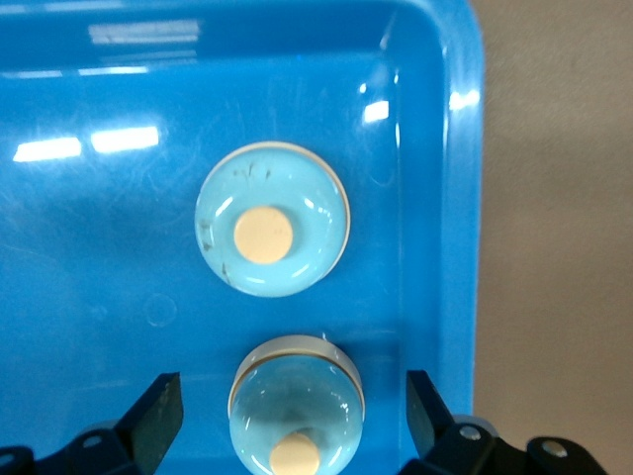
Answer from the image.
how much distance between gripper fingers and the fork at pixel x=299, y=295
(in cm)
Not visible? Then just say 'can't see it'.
can't see it
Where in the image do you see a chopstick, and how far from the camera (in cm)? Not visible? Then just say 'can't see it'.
can't see it
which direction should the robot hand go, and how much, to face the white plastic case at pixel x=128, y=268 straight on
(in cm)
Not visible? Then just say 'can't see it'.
can't see it
Where in the image do you see a light blue bell, and how far from the camera (in cm)? Not visible? Then just say 'can't see it'.
x=297, y=406, 15.0 cm
